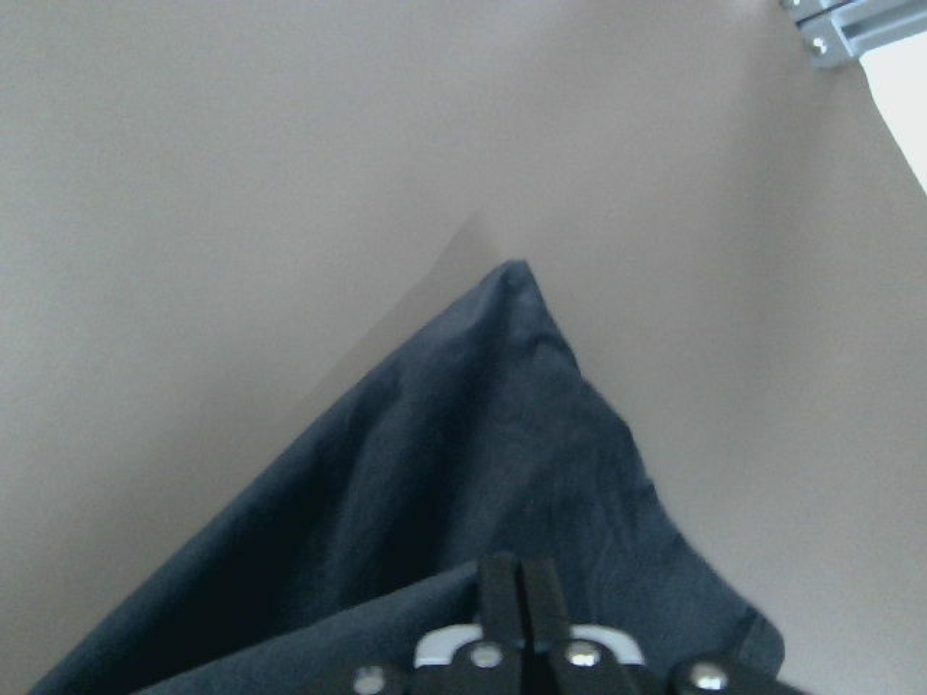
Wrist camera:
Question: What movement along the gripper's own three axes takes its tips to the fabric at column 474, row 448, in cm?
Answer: 1.0 centimetres to the left / 0.4 centimetres up / 11.9 centimetres forward

